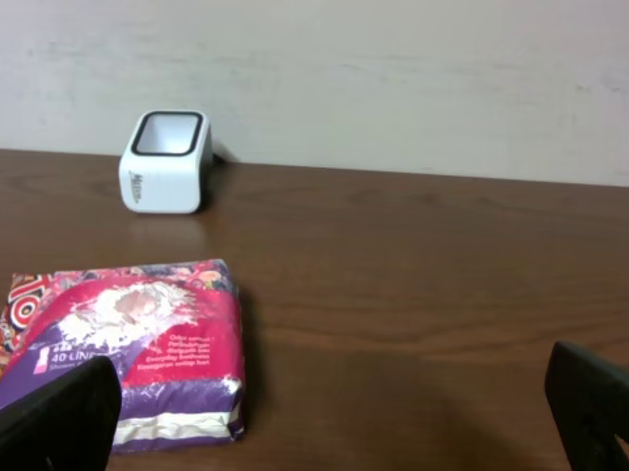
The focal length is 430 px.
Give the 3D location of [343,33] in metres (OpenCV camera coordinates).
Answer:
(0.037, -0.250, 0.522)

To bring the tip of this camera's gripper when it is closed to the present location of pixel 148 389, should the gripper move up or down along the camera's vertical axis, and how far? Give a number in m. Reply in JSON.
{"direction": "down", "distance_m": 0.046}

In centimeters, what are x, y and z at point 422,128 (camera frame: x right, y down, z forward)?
(14.7, -14.4, 57.1)

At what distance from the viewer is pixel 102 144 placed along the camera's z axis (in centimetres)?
63.1

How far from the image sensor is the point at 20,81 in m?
0.595

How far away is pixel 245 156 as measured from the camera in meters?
0.619

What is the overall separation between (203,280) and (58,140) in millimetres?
490

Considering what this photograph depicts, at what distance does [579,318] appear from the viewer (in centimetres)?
35.3

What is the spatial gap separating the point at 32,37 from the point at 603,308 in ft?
2.409

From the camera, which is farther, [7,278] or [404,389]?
[7,278]

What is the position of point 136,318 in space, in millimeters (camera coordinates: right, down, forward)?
(-105, 49, 253)

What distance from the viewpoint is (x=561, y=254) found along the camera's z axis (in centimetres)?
43.7

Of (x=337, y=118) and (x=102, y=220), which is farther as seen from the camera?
(x=337, y=118)

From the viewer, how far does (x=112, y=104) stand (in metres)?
0.599

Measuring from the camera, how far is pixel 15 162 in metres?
0.605

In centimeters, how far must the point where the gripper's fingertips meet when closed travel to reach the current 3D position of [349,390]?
20.7

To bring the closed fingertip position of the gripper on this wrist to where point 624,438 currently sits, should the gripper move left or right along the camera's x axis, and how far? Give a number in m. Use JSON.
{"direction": "right", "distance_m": 0.051}

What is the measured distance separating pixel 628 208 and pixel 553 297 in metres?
0.256

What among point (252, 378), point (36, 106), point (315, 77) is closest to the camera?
point (252, 378)

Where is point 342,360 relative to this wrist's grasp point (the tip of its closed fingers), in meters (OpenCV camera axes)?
(0.019, 0.057, 0.216)

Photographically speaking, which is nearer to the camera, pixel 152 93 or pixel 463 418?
pixel 463 418

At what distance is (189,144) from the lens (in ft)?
1.600

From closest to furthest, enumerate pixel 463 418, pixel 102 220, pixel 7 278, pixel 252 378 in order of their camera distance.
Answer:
pixel 463 418, pixel 252 378, pixel 7 278, pixel 102 220

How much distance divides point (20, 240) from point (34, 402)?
444 millimetres

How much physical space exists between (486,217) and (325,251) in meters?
0.208

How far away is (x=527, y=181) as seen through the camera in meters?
0.591

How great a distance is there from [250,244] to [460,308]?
0.213 m
